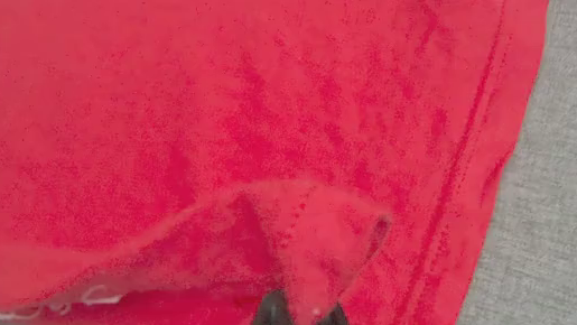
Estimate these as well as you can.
So how far away from us is the spot at column 320, row 72 in this picture, in m? Round it. Return JSON. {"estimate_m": 0.22}
Distance from camera to the spot at column 232, row 169: does it exceed 0.3 metres? Return JSON. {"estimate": false}
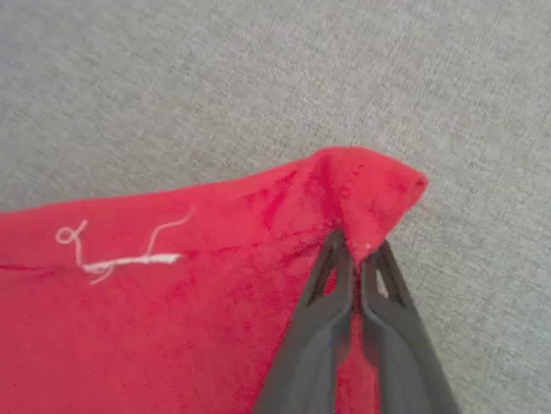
So how far away from us is the spot at column 431, row 135 in this picture, in m? Round it. Return JSON. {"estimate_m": 0.15}
Distance from camera to the spot at column 302, row 85: does it exceed 0.08 metres? Return JSON. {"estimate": true}
